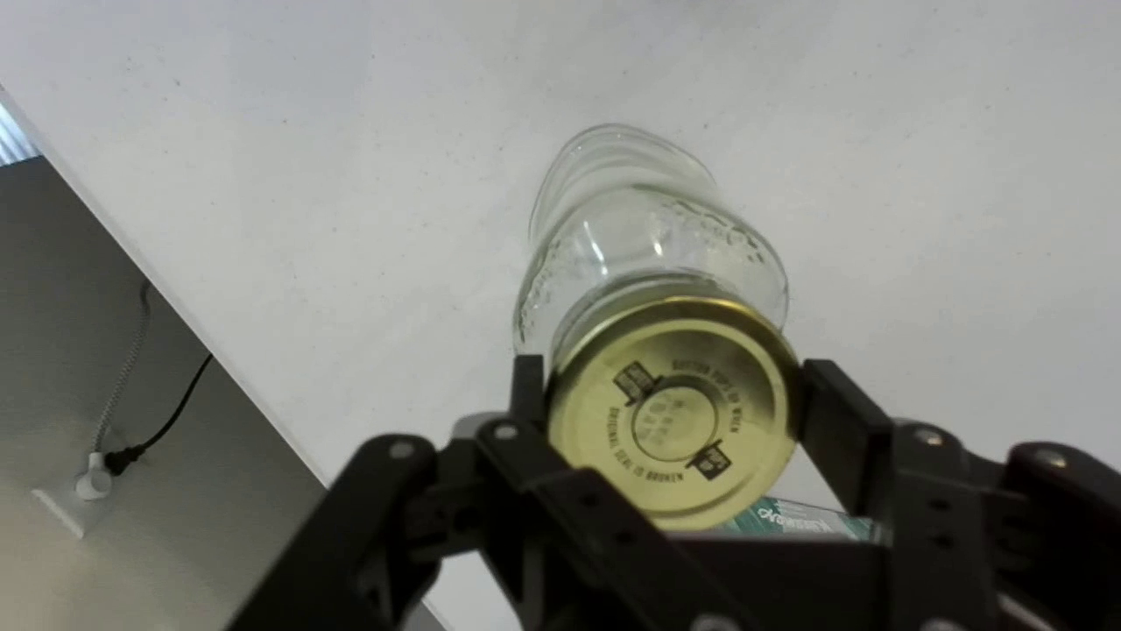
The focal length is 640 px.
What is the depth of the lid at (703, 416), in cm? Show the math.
True size ≈ 6.3 cm
Edges: (582, 330), (780, 471)
Apparent size = sqrt((780 - 582)^2 + (471 - 330)^2) = 243 px
Distance = focal length * true size / apparent size = 640 * 6.3 / 243 = 16.6 cm
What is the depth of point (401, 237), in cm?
33.6
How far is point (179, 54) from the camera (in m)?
0.300
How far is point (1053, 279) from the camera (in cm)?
33.7
